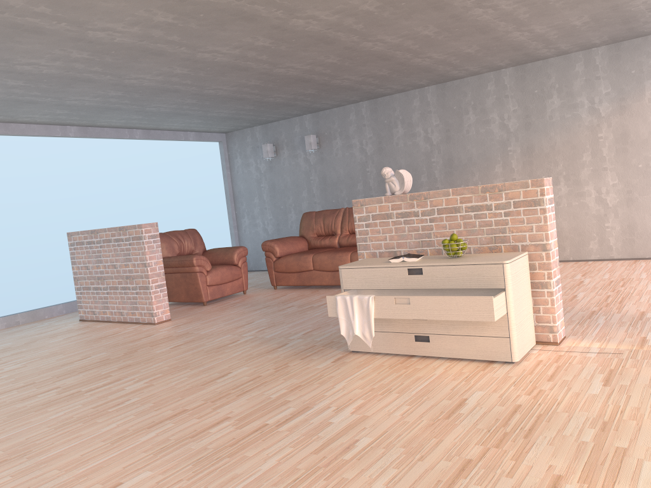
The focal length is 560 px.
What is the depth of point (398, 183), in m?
4.107
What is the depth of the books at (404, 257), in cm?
378.0
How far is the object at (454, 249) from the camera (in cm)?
363.8
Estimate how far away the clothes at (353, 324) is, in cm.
361.1
